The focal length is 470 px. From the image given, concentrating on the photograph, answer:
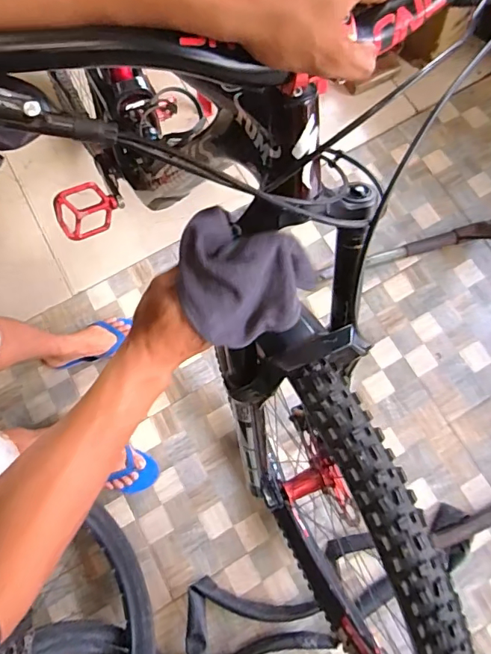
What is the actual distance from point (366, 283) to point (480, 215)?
39.7 centimetres

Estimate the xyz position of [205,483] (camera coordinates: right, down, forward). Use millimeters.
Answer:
(-100, 387, 1235)

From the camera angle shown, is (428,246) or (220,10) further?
(428,246)

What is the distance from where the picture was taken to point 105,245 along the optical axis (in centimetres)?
140.2

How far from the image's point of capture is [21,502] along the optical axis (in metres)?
0.386

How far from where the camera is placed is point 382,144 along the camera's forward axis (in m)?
1.406

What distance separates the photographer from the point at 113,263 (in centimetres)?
137.5

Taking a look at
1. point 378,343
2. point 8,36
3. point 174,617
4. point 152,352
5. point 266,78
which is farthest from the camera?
point 378,343

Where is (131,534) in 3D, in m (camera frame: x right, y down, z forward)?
(-0.279, 0.500, 1.213)

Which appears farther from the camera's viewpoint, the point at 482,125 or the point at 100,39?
the point at 482,125

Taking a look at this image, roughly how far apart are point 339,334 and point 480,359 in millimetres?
882

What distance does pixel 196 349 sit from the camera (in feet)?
1.539

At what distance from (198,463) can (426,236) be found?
0.882 meters

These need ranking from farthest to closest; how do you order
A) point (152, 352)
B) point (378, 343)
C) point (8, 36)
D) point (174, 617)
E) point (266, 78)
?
1. point (378, 343)
2. point (174, 617)
3. point (152, 352)
4. point (266, 78)
5. point (8, 36)

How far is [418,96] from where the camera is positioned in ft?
4.804

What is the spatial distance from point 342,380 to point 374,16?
389 mm

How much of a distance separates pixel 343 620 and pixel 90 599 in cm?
60.0

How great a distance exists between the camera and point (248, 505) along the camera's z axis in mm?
1219

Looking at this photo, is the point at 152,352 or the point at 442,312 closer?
the point at 152,352

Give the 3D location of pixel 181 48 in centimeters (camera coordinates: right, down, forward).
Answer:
(-3.9, -17.4, 27.7)

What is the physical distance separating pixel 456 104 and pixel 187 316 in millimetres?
1409

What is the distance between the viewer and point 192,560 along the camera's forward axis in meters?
1.205

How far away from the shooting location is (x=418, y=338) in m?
1.293
